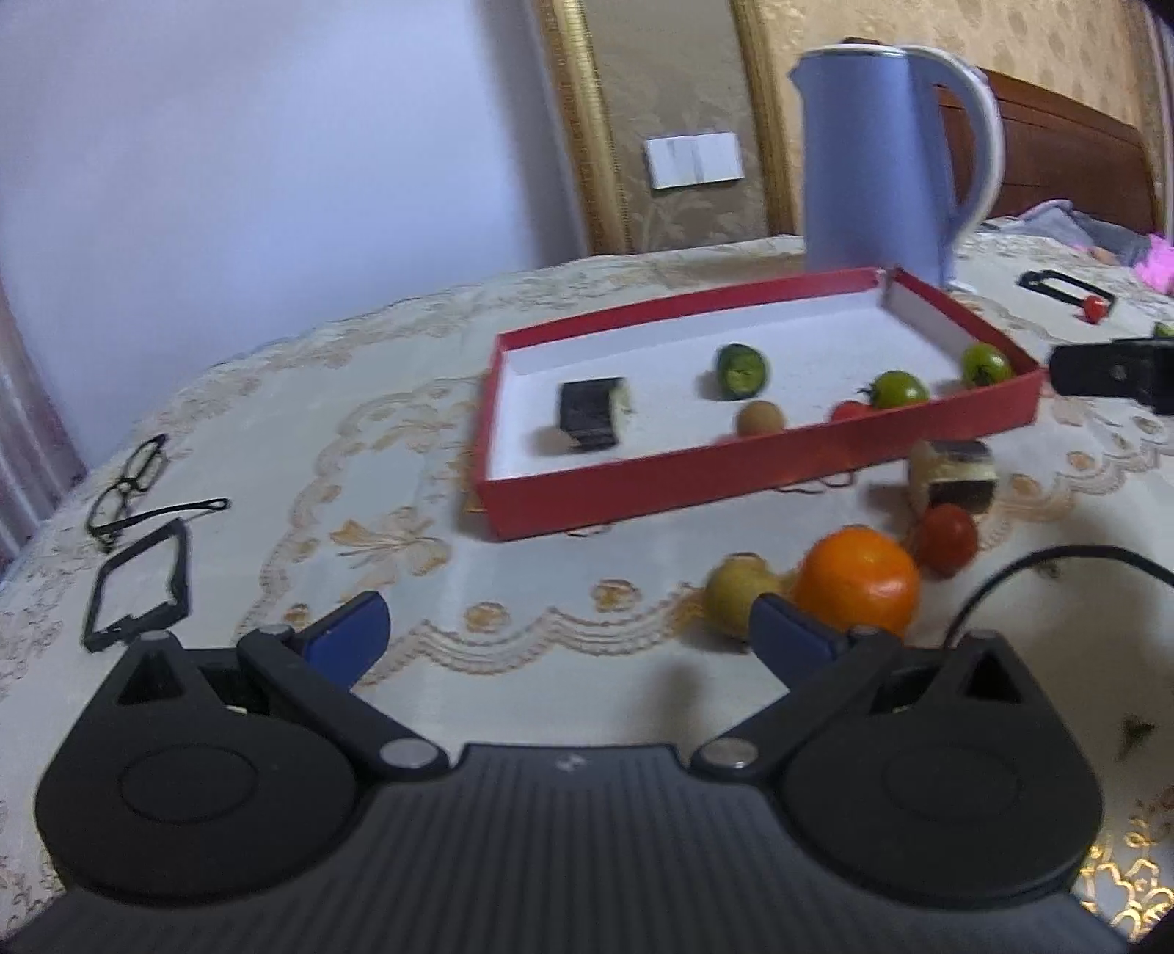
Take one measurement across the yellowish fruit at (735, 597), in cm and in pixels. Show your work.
Real span ~ 3.0 cm
Endpoints: (712, 628), (764, 559)
Span in pixels = sqrt((764 - 712)**2 + (628 - 559)**2) = 86 px
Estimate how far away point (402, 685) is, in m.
0.190
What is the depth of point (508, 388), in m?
0.369
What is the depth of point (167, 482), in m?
0.395
